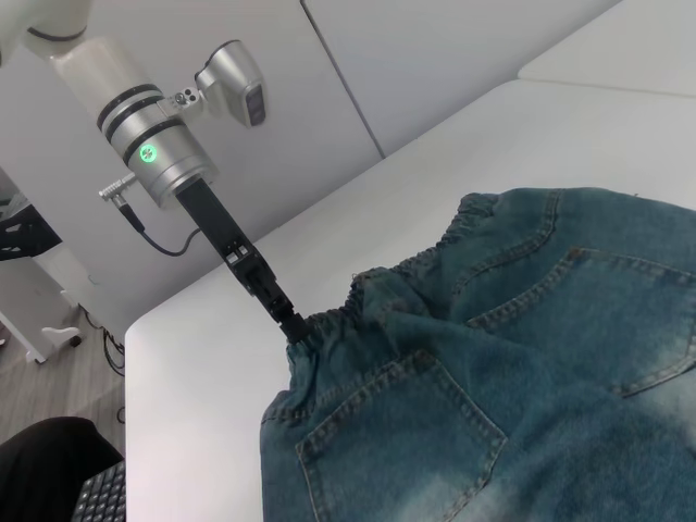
1. Relative to the camera, is pixel (342, 81) nearer than the waistband seen at (359, 299)? (Y/N)
N
2. How far apart, point to point, are pixel (36, 273) and the waistband seen at (359, 299)? (Unit: millimeters) Roughly is fine. Number only.
3099
3. Is the separation between pixel (463, 332) and the camera under 200 millimeters? (Y/N)
N
4. Please tell me the depth of pixel (618, 108) as seen from the camera. (Unit: millimeters) Roughly is fine. Number only.
641
5. Straight-line distance, pixel (608, 322) to pixel (342, 81)? (Unit: millimeters) Roughly is fine. Number only.
519
